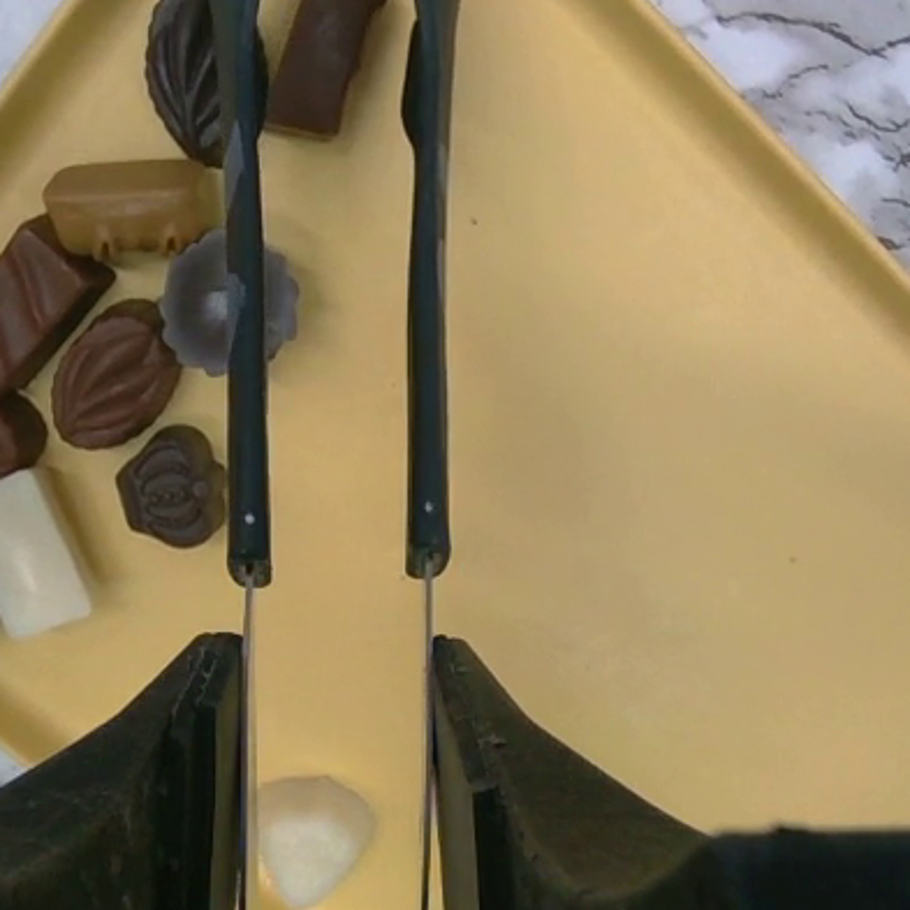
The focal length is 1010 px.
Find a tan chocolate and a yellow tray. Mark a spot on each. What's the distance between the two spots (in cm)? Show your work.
Tan chocolate: at (126, 207), depth ~ 20.4 cm
Yellow tray: at (806, 589), depth ~ 24.5 cm
Offset across the image ~ 17.6 cm
Depth offset = 24.5 - 20.4 = 4.1 cm
Straight-line distance = sqrt(offset across the image**2 + depth offset**2) = sqrt(17.6**2 + 4.1**2) = 18.1 cm
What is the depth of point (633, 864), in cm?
6.7
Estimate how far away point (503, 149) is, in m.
0.217
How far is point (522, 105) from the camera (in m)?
0.215
